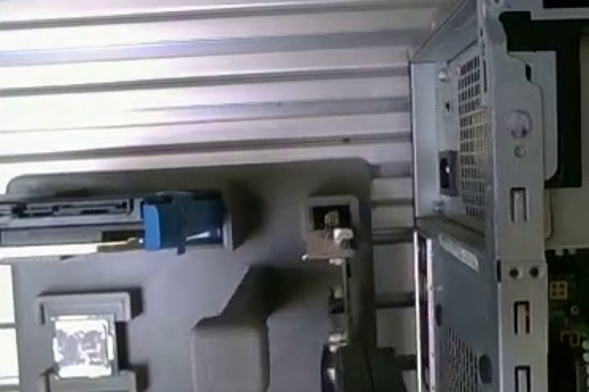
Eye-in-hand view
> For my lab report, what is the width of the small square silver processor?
1.4 inches
